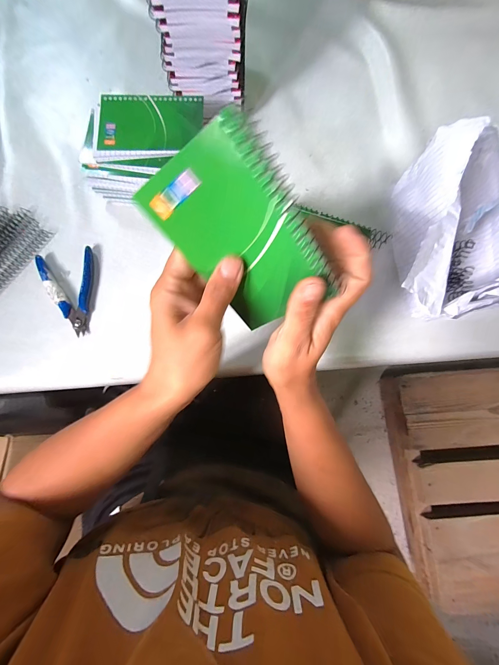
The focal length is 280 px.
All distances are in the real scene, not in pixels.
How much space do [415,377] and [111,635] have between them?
1.035 metres

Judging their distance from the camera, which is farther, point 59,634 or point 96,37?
point 96,37

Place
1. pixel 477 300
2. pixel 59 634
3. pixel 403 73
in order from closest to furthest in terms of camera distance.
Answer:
pixel 59 634
pixel 477 300
pixel 403 73

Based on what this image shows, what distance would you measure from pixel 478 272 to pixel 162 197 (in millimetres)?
398

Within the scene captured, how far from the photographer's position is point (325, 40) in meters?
0.468

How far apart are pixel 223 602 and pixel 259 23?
74.4 centimetres

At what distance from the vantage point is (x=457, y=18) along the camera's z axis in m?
0.473

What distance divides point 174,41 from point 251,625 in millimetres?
561

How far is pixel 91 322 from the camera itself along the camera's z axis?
36.4 centimetres

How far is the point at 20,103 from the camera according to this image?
425mm

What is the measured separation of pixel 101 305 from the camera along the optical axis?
0.375m

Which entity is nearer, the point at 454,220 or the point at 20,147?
the point at 454,220

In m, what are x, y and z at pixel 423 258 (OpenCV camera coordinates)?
(0.158, -0.068, 0.258)

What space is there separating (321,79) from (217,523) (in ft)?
2.101

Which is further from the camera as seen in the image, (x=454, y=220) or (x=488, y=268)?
(x=488, y=268)

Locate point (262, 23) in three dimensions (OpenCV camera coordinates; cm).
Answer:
(2.1, -50.0, 45.6)

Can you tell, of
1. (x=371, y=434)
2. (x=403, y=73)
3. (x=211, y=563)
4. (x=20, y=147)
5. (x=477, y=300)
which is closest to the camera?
(x=211, y=563)

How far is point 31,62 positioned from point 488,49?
0.738 metres

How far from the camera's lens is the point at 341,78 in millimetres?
457

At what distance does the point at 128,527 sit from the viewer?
0.267 metres

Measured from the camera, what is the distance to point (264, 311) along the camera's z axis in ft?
0.738

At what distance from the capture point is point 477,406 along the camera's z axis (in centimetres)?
95.1

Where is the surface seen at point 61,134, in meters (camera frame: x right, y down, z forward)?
(-0.283, -0.299, 0.426)
